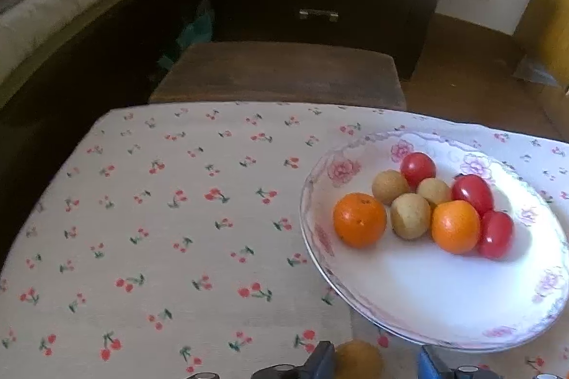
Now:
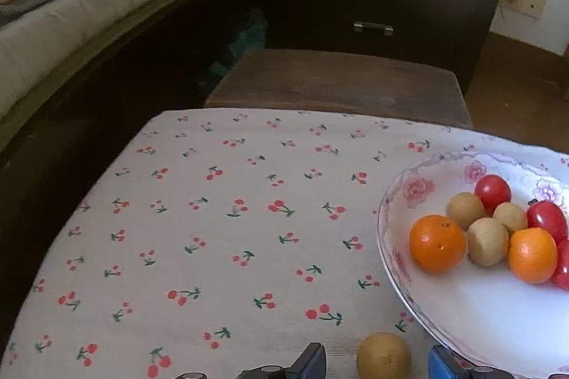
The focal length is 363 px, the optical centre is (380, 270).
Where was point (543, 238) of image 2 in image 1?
[466, 210]
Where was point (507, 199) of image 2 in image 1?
[432, 175]
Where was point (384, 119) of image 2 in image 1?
[318, 105]
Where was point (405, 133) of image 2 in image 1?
[338, 117]
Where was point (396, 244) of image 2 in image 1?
[320, 222]
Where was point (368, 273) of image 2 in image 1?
[297, 252]
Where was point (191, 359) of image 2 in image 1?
[139, 341]
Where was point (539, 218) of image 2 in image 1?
[464, 192]
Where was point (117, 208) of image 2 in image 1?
[69, 207]
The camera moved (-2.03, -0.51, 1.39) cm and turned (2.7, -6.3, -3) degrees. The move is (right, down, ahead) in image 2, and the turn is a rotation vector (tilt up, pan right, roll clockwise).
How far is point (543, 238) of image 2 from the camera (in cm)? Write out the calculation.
In image 1: (466, 210)
Lens distortion: too large to triangulate
Estimated depth ≈ 21.0 cm
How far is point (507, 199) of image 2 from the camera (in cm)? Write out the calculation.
In image 1: (432, 175)
Lens distortion: too large to triangulate
Estimated depth ≈ 24.6 cm
